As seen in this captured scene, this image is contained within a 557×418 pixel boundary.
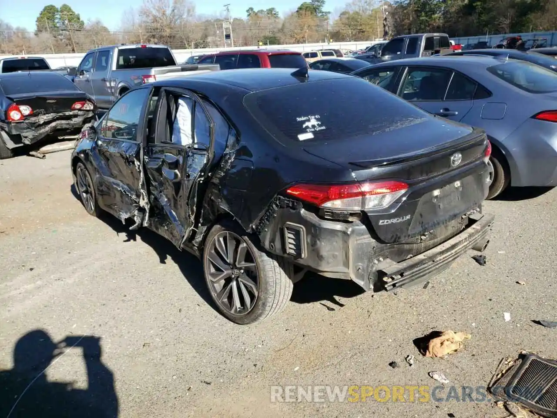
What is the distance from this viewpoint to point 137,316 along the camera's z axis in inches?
144

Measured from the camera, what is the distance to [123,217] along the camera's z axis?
4613mm

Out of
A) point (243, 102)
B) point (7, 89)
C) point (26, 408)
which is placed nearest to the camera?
point (26, 408)

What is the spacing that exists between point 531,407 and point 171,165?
115 inches

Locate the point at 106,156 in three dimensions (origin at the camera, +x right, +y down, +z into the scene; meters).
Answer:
(-1.78, -0.54, 4.80)

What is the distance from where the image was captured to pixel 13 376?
3.05m

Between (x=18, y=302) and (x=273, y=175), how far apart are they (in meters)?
2.64

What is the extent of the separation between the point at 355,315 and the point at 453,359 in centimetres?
78

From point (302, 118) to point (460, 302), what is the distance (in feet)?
6.10

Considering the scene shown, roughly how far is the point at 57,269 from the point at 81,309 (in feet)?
3.10

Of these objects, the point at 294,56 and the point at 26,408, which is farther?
the point at 294,56

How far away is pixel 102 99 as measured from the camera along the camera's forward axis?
42.2ft

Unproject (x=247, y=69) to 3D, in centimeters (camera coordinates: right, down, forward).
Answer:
(-29, -133, 441)

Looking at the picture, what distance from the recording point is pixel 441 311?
11.4ft

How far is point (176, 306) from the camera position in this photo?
3783 mm

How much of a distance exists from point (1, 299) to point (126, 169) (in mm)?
1559

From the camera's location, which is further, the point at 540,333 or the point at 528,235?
the point at 528,235

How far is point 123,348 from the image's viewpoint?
10.7ft

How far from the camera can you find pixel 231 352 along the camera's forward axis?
10.5 ft

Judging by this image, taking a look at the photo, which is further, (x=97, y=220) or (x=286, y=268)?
(x=97, y=220)

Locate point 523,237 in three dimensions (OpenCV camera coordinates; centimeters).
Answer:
(243, 29, 460)

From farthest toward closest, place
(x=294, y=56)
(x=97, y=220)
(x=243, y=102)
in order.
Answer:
(x=294, y=56), (x=97, y=220), (x=243, y=102)

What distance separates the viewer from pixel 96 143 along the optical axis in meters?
5.07
